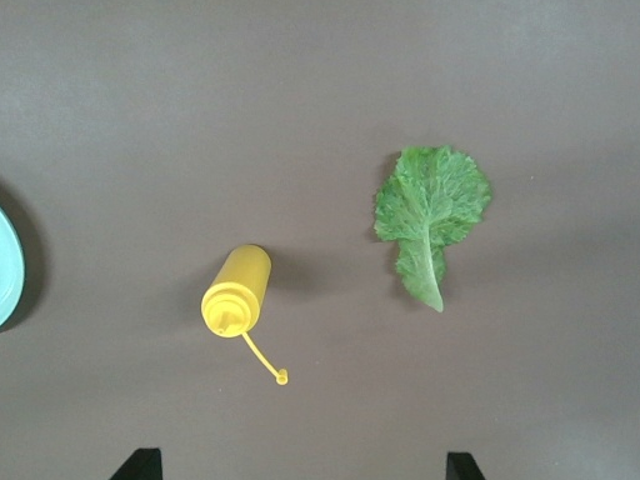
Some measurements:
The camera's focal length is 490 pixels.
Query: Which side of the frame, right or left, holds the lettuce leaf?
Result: right
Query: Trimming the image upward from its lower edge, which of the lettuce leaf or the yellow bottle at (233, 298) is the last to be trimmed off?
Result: the lettuce leaf
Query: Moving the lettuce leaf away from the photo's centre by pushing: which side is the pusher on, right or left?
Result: left
